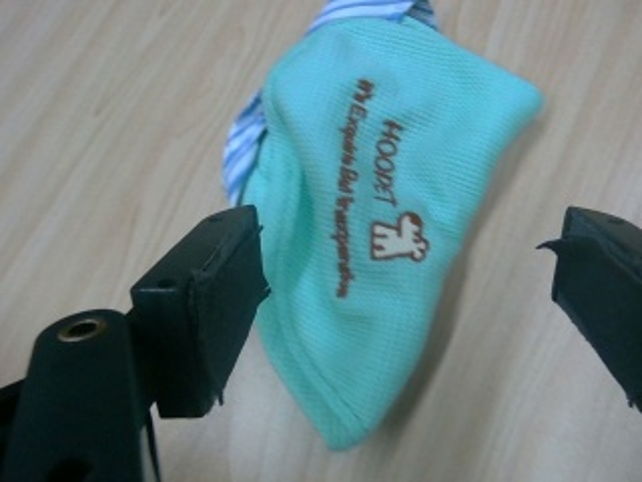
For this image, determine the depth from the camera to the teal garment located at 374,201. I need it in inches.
Approx. 6.9 in.
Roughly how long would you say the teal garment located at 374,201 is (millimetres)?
Approx. 169 mm.
